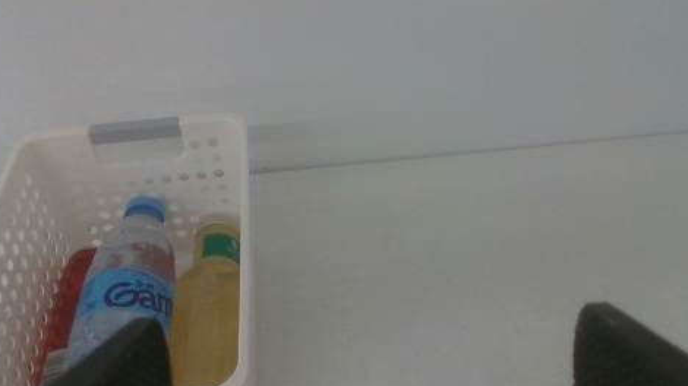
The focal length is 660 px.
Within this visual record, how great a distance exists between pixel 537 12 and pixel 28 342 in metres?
0.518

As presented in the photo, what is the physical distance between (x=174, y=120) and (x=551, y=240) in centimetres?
35.7

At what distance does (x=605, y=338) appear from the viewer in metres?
0.103

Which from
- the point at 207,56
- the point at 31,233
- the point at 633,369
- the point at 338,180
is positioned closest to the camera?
the point at 633,369

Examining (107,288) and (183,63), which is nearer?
(107,288)

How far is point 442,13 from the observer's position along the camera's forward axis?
2.011 ft

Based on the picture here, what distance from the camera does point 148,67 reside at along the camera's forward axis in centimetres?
63.4

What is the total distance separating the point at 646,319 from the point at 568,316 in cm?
6.2

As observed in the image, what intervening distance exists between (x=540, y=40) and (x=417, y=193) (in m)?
0.193

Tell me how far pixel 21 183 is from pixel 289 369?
258 mm

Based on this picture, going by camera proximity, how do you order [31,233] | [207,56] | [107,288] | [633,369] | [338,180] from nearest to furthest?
[633,369] < [107,288] < [31,233] < [207,56] < [338,180]

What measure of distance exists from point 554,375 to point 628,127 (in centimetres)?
33.0

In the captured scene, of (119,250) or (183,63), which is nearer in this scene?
(119,250)

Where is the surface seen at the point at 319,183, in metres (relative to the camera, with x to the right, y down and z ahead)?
(-0.026, -0.010, 0.708)

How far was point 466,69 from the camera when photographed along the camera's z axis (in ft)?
2.156

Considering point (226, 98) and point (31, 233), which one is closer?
point (31, 233)

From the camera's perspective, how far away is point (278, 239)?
650 mm

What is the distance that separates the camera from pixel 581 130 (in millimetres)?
720

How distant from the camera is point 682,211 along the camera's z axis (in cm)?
63.4

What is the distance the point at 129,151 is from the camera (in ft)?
1.843

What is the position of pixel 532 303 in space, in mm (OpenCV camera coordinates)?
(162, 95, 568)

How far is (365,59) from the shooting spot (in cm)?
64.3

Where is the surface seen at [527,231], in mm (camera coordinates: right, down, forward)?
(176, 37, 631)
